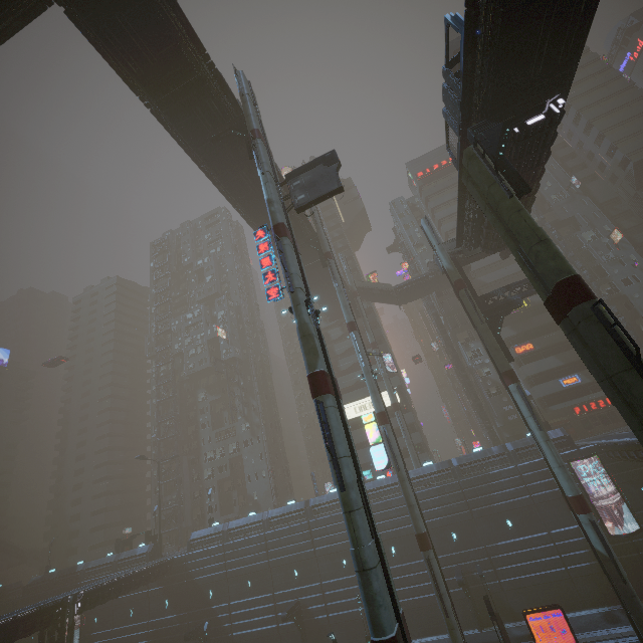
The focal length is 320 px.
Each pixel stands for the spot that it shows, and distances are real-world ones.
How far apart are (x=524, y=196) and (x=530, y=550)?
106 feet

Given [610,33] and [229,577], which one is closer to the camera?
[229,577]

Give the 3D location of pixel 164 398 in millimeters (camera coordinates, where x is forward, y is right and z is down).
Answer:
(67188, -32859, 16062)

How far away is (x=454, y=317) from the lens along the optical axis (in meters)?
52.1

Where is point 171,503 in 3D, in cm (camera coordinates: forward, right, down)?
(5812, -2716, 3297)

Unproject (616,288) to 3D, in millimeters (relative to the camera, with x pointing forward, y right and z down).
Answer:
(47094, 43194, -4783)

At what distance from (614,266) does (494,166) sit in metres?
49.7

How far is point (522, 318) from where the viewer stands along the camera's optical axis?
47.4 m

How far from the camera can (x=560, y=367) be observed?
1718 inches

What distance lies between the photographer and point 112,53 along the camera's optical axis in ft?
65.8

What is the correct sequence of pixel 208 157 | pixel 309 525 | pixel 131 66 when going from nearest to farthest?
pixel 131 66 → pixel 208 157 → pixel 309 525

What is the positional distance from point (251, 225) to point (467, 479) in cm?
3623

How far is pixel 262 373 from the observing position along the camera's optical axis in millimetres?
71312

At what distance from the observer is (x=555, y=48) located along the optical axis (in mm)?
14508

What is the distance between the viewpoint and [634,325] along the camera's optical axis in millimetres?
47281

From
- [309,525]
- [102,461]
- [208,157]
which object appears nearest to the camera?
[208,157]

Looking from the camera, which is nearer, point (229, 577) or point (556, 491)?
point (556, 491)

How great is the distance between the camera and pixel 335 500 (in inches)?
1527

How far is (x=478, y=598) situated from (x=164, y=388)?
205 ft

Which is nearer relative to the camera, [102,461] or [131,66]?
[131,66]

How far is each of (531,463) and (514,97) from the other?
108 ft

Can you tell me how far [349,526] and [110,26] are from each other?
29.1 m

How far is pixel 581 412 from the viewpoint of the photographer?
43.0 metres
